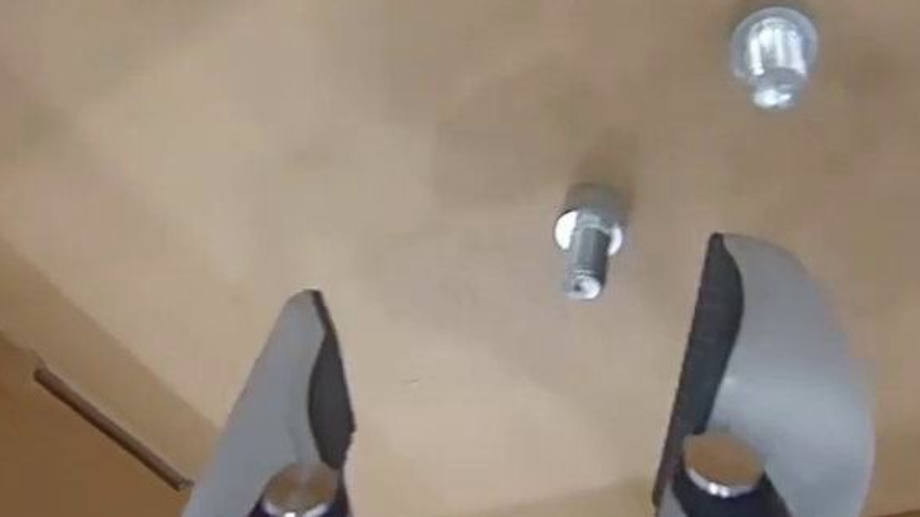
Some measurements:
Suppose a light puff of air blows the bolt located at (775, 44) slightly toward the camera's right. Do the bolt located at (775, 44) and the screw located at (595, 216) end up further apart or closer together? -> Further apart
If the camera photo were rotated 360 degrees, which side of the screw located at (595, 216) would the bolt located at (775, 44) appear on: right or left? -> Right
